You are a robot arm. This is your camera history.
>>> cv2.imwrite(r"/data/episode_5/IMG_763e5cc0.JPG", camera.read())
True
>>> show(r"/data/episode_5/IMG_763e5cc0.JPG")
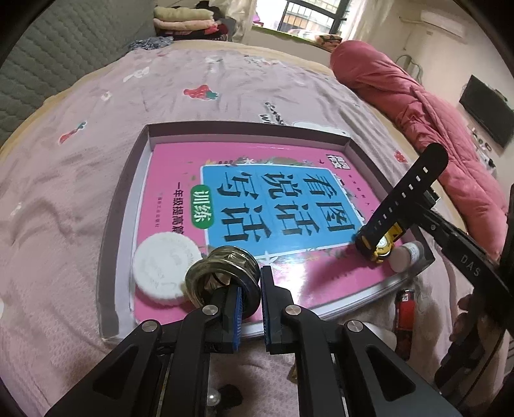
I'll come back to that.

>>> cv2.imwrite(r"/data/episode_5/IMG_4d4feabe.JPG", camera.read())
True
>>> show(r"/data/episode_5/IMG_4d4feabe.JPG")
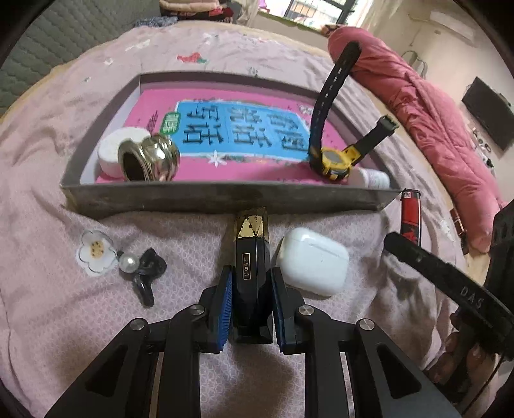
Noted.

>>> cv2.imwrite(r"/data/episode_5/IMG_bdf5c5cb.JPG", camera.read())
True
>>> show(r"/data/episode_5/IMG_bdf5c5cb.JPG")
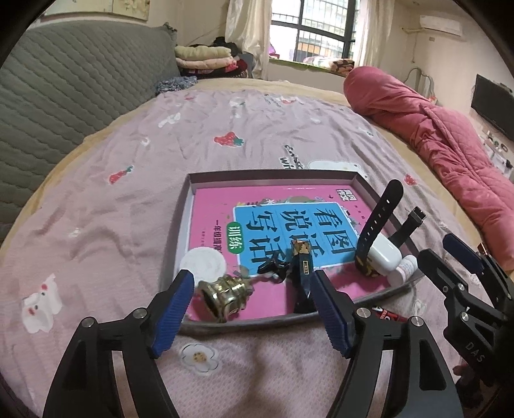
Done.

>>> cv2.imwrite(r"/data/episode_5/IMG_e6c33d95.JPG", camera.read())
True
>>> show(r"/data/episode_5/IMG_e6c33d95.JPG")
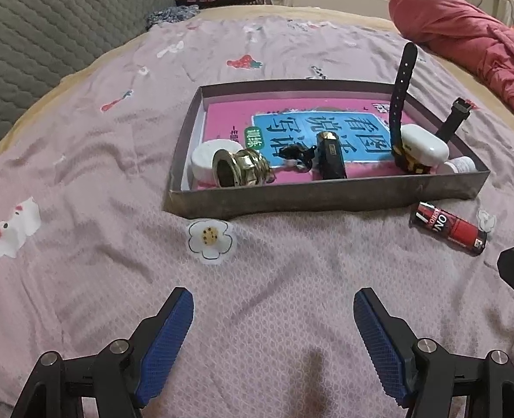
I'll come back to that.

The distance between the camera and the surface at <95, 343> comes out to 139mm.
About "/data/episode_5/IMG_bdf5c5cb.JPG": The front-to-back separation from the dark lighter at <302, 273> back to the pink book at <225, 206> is 101mm.
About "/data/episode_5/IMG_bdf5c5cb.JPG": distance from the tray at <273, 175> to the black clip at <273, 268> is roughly 171mm
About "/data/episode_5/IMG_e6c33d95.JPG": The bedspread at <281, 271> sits 181mm from the camera.
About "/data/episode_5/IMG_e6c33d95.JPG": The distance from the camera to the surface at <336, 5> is 2159mm.
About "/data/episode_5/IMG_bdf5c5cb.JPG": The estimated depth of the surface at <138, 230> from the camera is 240mm.
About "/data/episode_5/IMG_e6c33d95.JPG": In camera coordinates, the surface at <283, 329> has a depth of 153mm.
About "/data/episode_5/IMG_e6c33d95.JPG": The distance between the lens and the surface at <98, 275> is 172mm.
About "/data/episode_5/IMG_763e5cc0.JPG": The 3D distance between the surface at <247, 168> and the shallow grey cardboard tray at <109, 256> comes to 166mm.
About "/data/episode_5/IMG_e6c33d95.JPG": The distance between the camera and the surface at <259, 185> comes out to 188mm.
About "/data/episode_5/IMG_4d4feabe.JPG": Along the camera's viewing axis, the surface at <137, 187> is 100mm out.
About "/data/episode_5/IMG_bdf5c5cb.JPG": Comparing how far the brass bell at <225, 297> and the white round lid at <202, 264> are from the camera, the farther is the white round lid.
